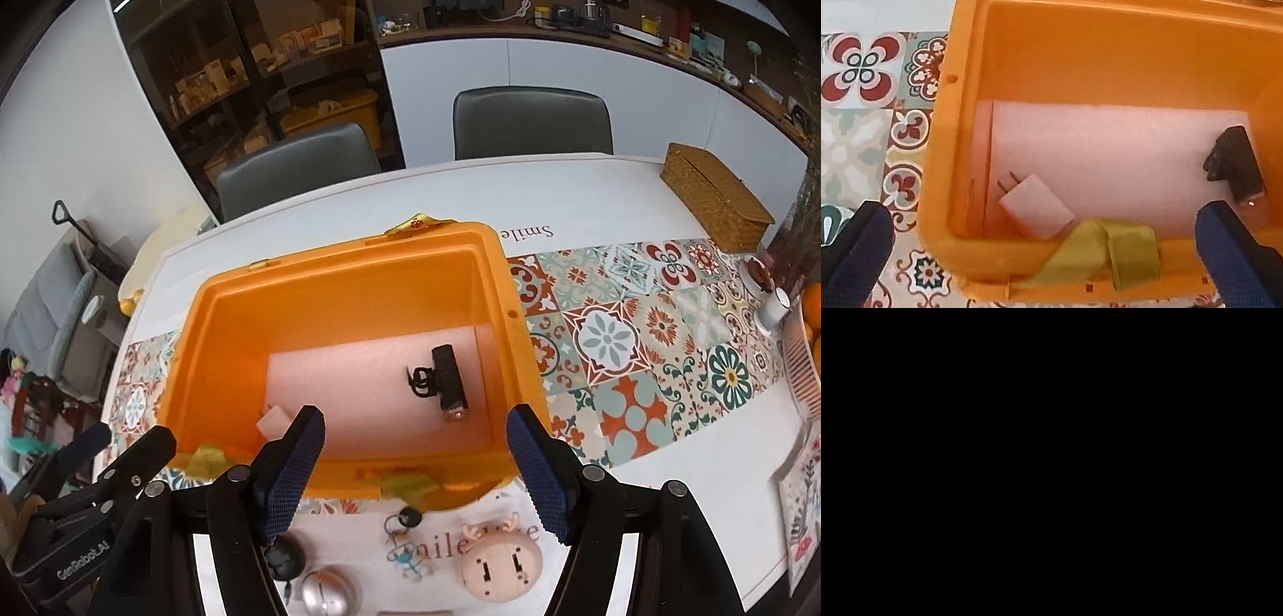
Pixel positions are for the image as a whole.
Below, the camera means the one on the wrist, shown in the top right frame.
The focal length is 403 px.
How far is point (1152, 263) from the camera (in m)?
0.158
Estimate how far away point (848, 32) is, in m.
0.413
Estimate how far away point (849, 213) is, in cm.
30.0
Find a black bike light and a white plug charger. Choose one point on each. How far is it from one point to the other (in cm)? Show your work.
Black bike light: at (1236, 171), depth ~ 31.5 cm
White plug charger: at (1036, 207), depth ~ 28.6 cm
Offset across the image ~ 17.2 cm
Depth offset = 31.5 - 28.6 = 2.9 cm
Total distance = sqrt(offset across the image**2 + depth offset**2) = sqrt(17.2**2 + 2.9**2) = 17.4 cm
